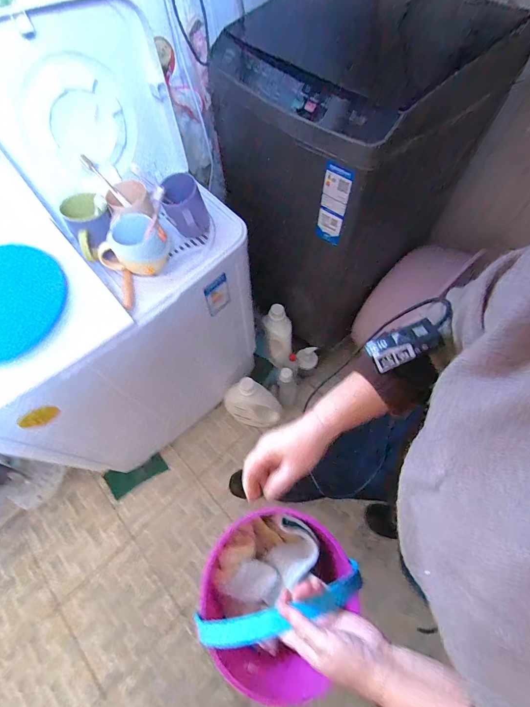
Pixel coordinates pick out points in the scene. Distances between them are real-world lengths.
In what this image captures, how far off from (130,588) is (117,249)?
1.06m

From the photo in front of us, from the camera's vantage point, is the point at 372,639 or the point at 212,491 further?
the point at 212,491

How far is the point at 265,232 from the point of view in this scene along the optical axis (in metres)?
1.02

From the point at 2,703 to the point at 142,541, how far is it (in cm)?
55.9

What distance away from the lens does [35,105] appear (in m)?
0.51

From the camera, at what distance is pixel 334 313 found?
1.24 m

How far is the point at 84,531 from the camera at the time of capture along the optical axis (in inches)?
41.40

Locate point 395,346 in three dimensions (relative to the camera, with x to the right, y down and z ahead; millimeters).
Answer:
(133, -6, 321)

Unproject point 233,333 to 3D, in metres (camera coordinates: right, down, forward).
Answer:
(-0.110, -0.065, 1.061)

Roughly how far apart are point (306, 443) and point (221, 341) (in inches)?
29.80

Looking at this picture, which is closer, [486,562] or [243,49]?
[486,562]

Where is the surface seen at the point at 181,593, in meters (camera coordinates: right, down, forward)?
(-0.274, 0.782, 0.961)

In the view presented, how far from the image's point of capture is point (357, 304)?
3.924 feet

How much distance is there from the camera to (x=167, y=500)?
1.11m

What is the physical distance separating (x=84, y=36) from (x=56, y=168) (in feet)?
0.68

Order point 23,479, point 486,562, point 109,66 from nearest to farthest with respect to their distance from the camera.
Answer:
point 486,562 < point 109,66 < point 23,479

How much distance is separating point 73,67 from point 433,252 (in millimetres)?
1007

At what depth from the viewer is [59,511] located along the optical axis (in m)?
1.08

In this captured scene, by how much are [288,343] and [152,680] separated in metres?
1.13

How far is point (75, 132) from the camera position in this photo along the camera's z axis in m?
0.58

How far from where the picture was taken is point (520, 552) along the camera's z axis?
0.17 meters

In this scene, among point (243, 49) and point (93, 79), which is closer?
point (93, 79)

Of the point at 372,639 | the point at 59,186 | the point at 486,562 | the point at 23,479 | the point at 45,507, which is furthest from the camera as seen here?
the point at 45,507
